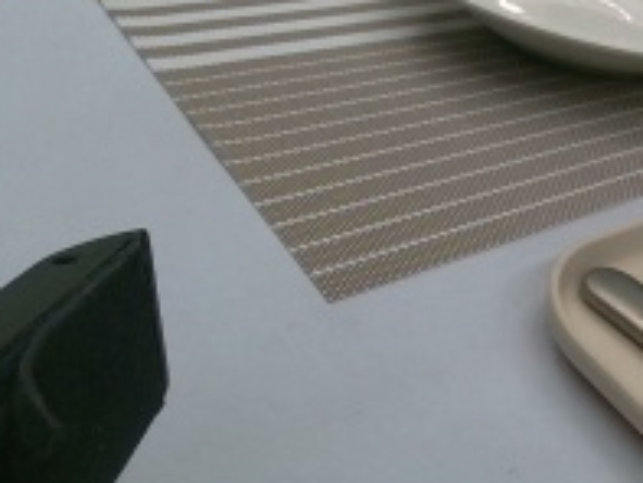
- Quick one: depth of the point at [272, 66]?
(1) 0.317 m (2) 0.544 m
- 1
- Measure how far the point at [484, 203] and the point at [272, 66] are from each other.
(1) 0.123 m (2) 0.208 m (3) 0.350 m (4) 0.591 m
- 1
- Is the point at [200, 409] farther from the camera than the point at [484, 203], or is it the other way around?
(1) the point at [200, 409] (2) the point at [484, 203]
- 2
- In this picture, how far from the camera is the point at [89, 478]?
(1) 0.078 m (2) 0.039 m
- 1
